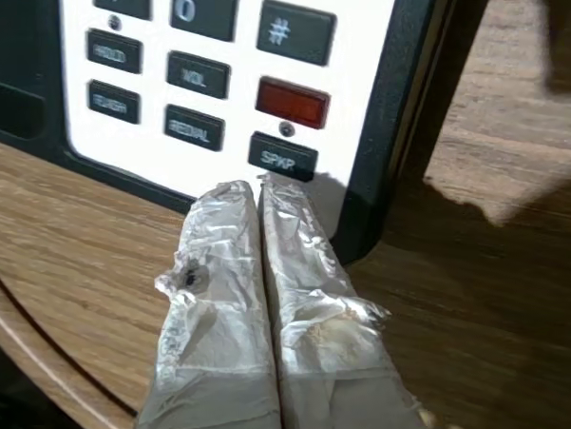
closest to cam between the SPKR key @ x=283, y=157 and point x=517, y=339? The SPKR key @ x=283, y=157.
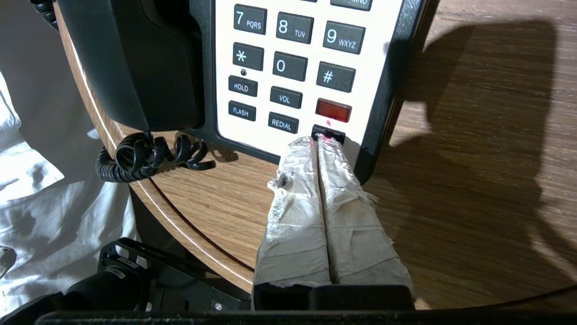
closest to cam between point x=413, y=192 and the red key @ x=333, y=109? The red key @ x=333, y=109.
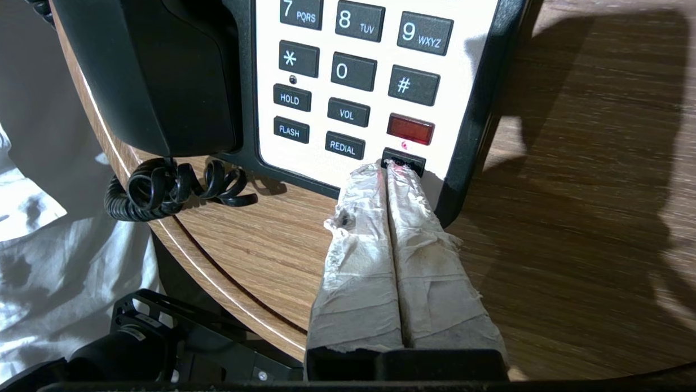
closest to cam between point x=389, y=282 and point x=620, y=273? Point x=389, y=282.
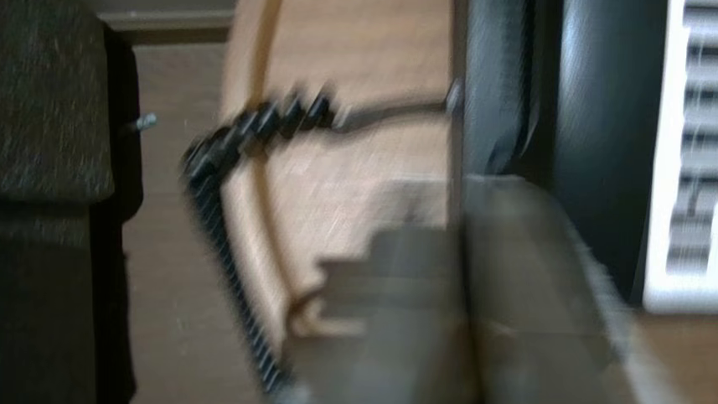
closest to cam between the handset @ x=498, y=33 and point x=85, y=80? The handset @ x=498, y=33.
